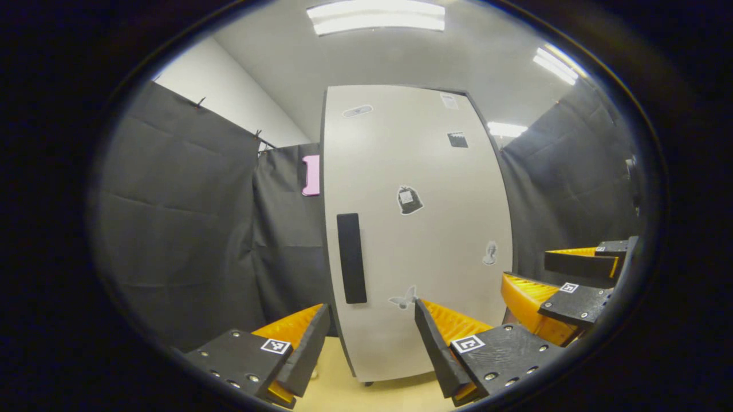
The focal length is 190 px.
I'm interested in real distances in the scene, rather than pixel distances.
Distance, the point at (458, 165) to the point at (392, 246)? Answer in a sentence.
The estimated distance from the point at (392, 246) to the point at (458, 165) is 19.3cm.
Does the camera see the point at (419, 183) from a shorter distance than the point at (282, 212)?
yep
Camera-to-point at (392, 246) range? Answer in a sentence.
The image puts the point at (392, 246) at a depth of 26.2cm.
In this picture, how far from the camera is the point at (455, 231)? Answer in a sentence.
The z-distance from the camera to the point at (455, 231) is 26.2cm.
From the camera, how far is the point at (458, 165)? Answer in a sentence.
Seen from the camera, the point at (458, 165) lies at a depth of 28.1cm.
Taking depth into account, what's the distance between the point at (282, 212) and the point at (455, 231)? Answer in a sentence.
The vector from the point at (282, 212) to the point at (455, 231) has a length of 103.5cm.
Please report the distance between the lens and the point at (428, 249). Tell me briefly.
The point at (428, 249) sits 25.9cm from the camera.
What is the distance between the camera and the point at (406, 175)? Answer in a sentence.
Seen from the camera, the point at (406, 175) lies at a depth of 28.0cm.
